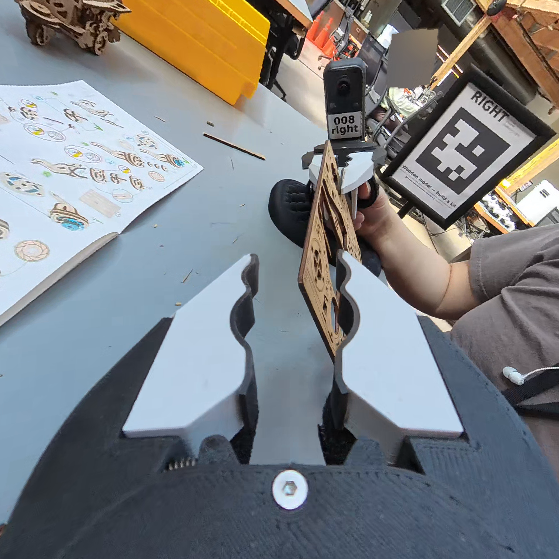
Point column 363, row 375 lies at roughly 7.3 centimetres from the camera.
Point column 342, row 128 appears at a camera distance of 35.6 centimetres.
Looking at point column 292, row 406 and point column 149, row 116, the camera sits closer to point column 292, row 406.
